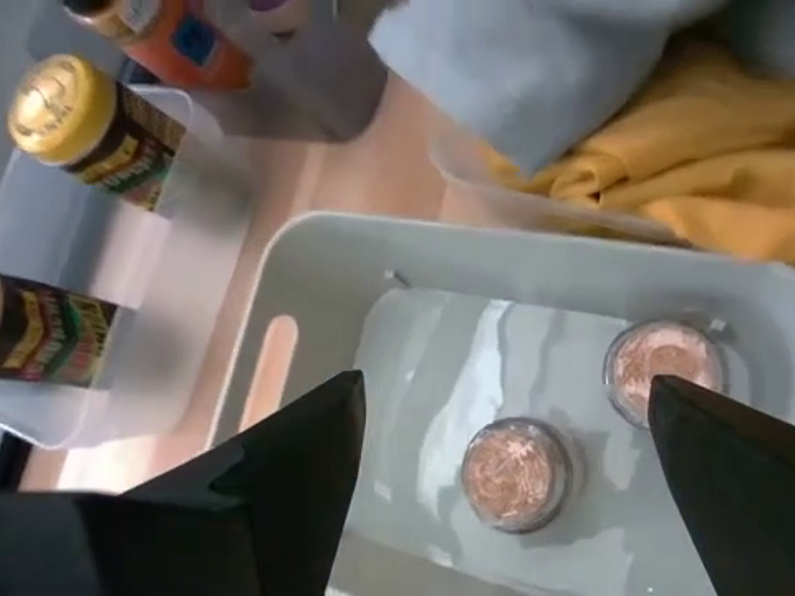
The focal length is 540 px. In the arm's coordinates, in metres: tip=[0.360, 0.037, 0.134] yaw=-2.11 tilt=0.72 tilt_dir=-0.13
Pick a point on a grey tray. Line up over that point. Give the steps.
Grey tray: pixel (327, 282)
Where the gripper would land: (573, 433)
Gap right in the image: about -0.097 m
Gap up in the image: about 0.065 m
Image right, in the arm's axes = (cos(yaw), sin(yaw)) = (cos(-2.11), sin(-2.11)) = (-0.513, -0.858)
Image up, in the arm's axes = (-sin(yaw), cos(yaw)) = (0.858, -0.513)
Move = gap right * image right + gap up * image up = -0.097 * (-0.513, -0.858) + 0.065 * (0.858, -0.513) = (0.106, 0.050) m
New position = tip + move = (0.360, 0.037) + (0.106, 0.050) = (0.466, 0.087) m
Distance to move = sqrt(0.106^2 + 0.050^2) = 0.117 m
Lined up already (within 0.02 m)? 0.117 >= 0.02, so no
